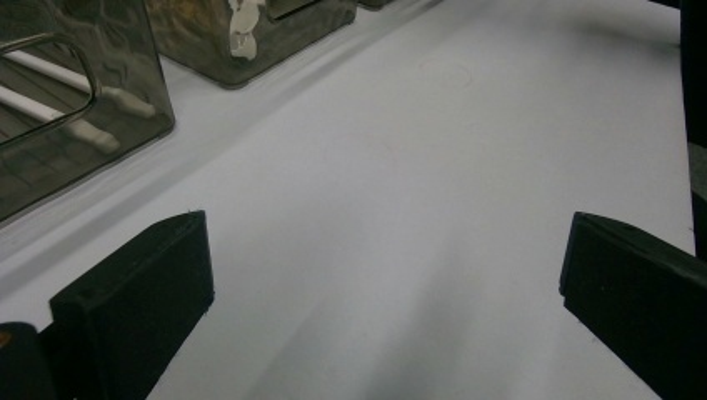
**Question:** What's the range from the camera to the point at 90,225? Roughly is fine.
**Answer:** 15cm

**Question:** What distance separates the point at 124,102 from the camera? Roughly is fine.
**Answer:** 16cm

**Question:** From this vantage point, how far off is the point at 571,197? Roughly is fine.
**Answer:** 20cm

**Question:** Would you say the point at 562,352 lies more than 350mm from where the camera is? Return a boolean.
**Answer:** False

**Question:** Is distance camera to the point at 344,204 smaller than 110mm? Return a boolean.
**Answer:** False

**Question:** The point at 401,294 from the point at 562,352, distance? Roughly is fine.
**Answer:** 7cm

